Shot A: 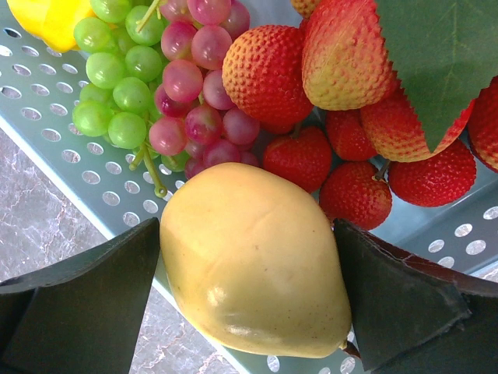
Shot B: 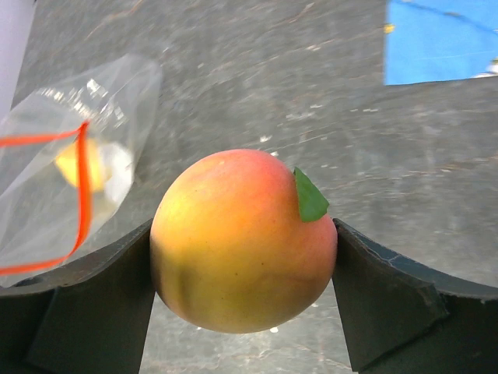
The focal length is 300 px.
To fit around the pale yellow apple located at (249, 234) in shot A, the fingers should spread three inches.
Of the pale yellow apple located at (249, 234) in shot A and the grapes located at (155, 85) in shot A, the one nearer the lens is the pale yellow apple.
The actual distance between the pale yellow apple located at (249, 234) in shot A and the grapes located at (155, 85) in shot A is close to four inches.
